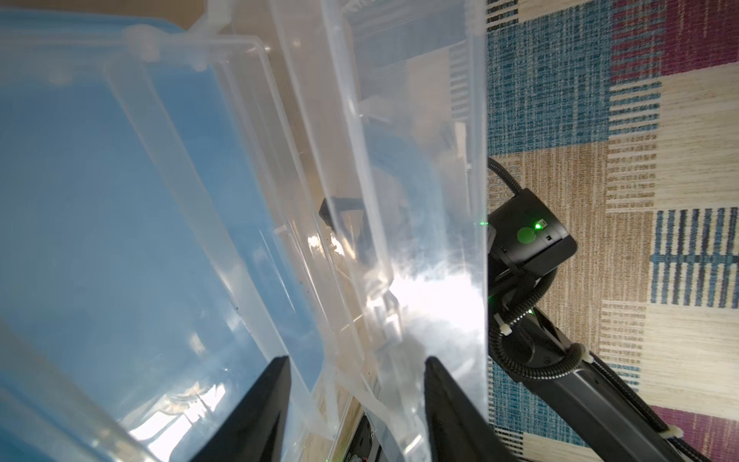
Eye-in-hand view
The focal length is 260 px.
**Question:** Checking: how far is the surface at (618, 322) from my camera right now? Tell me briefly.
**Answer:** It's 0.495 metres away.

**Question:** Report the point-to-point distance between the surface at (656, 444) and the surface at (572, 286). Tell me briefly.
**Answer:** That's roughly 0.324 metres.

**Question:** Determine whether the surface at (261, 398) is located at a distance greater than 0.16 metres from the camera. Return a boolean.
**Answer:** false

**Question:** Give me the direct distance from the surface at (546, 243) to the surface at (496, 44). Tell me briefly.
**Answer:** About 0.435 metres apart.

